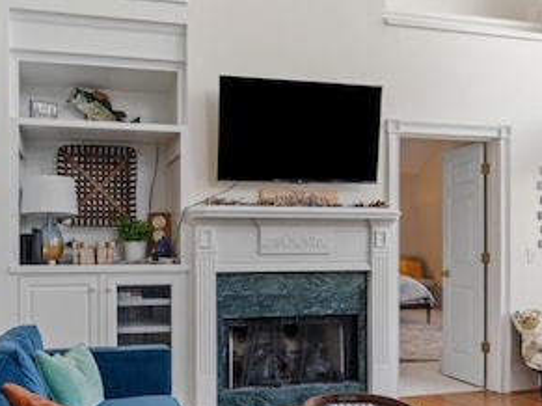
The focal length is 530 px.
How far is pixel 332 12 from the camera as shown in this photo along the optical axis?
4511mm

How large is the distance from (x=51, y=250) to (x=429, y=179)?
760 centimetres

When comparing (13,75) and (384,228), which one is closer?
(13,75)

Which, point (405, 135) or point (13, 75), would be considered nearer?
point (13, 75)

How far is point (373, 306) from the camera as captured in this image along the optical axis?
433 cm

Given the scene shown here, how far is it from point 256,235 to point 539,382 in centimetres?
291

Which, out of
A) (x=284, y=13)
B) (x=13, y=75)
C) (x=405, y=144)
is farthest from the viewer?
(x=405, y=144)

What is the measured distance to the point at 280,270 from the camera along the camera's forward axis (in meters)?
4.10

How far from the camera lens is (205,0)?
13.5 feet

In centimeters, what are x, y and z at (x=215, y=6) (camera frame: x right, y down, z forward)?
(-45, -148, 414)

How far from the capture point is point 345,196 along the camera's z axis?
4443mm

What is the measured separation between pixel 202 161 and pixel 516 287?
117 inches

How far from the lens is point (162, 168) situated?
435cm

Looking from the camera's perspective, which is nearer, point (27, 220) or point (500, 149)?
point (27, 220)

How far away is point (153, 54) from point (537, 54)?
3413mm

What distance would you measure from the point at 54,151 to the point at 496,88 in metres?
3.80

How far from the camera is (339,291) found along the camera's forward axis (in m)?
4.27

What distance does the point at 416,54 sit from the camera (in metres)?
4.77

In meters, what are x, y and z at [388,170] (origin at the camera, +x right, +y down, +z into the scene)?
(0.92, -0.25, 4.59)

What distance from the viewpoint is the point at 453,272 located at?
5.42 m

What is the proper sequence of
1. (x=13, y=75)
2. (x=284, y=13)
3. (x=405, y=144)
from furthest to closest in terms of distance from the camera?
(x=405, y=144)
(x=284, y=13)
(x=13, y=75)

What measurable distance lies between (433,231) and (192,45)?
269 inches

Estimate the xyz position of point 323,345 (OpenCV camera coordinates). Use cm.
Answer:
(40, 117, 437)
